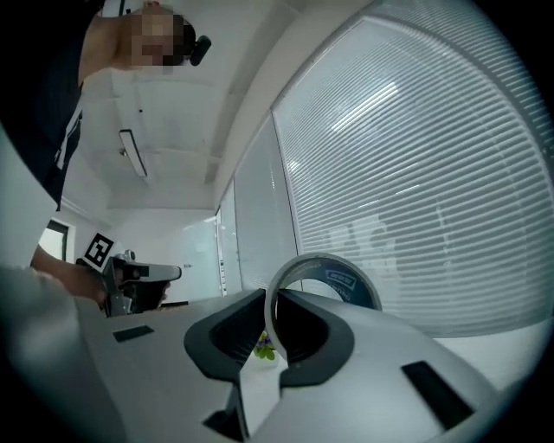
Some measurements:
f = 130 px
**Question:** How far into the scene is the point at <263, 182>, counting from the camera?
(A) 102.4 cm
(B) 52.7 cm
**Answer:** (A) 102.4 cm

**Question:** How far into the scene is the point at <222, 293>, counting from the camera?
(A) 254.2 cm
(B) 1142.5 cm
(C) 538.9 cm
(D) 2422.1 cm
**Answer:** (A) 254.2 cm

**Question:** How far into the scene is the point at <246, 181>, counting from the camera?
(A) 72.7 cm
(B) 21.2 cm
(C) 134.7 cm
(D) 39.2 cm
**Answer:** (C) 134.7 cm

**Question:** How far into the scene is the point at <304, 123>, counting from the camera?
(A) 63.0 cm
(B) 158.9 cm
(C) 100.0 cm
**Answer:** (A) 63.0 cm

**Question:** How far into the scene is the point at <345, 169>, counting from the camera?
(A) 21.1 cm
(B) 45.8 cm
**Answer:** (B) 45.8 cm

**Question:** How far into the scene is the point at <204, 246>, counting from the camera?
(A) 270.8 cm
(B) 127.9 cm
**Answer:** (A) 270.8 cm

